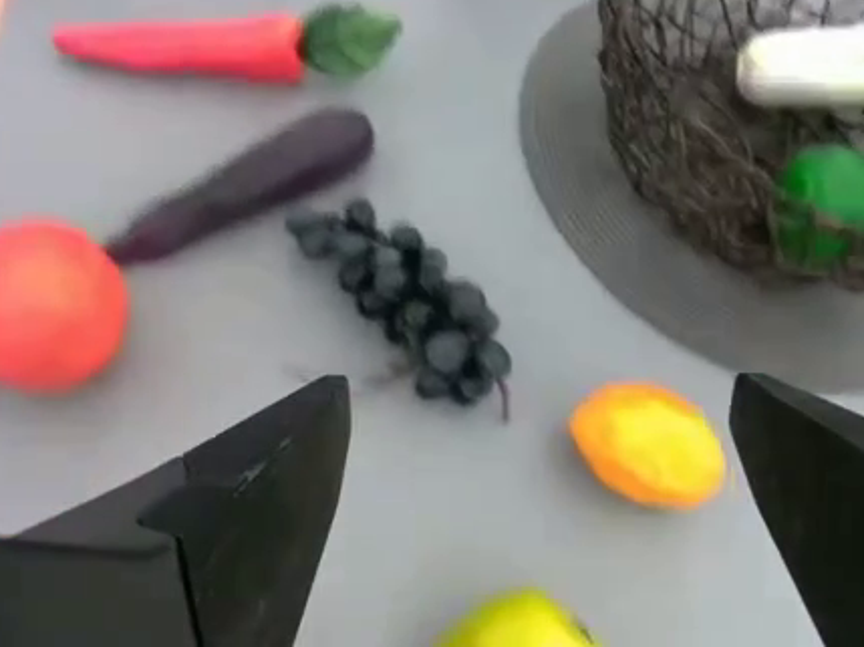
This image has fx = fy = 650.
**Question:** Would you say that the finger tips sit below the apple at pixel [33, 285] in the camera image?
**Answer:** Yes.

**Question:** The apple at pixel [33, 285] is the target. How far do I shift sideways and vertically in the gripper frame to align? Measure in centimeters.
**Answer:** Move the gripper 18.9 cm left and 3.5 cm down.

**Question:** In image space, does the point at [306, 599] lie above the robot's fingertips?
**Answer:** No.

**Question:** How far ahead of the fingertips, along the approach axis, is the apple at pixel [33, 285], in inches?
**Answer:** I'd say 5.8 in.

